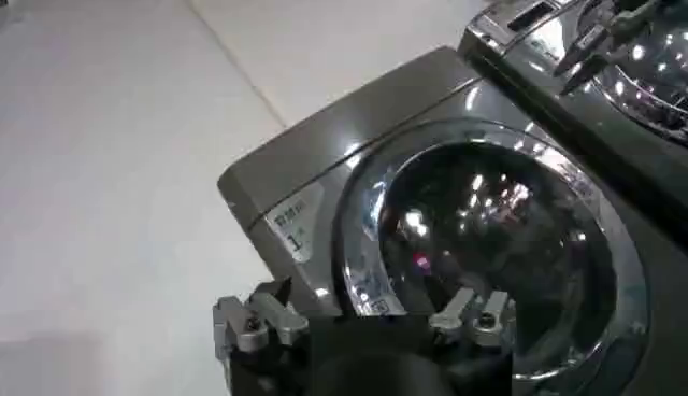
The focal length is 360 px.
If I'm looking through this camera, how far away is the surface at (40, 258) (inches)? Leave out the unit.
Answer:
56.2
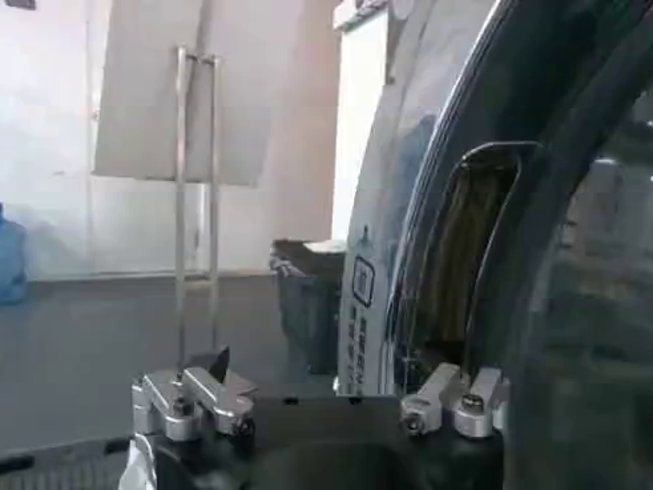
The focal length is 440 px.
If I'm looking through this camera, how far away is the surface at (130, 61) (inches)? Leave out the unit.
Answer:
43.9
